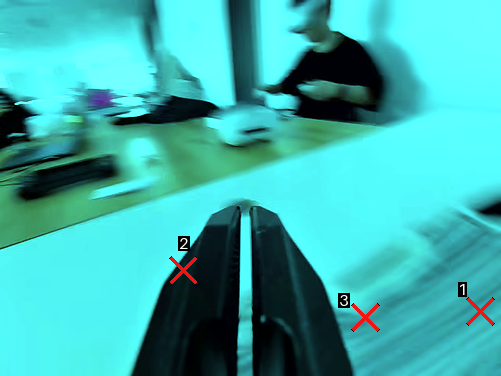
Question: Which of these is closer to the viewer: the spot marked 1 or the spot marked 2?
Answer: The spot marked 2 is closer.

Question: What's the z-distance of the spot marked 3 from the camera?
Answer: Around 18.7 centimetres.

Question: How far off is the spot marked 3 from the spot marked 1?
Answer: The distance is about 8.5 centimetres.

